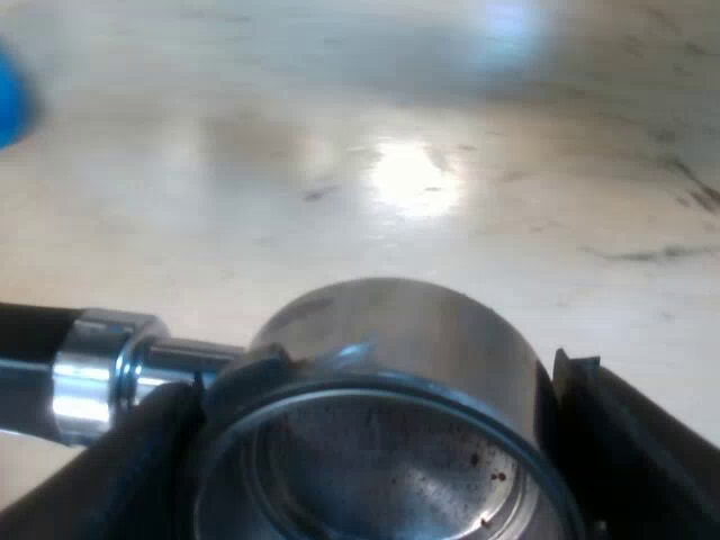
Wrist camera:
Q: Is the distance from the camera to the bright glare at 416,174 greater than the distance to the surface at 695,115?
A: yes
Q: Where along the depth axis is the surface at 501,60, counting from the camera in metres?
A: 0.216
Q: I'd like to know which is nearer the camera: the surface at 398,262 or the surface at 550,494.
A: surface at 550,494
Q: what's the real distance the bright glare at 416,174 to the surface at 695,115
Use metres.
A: 0.088
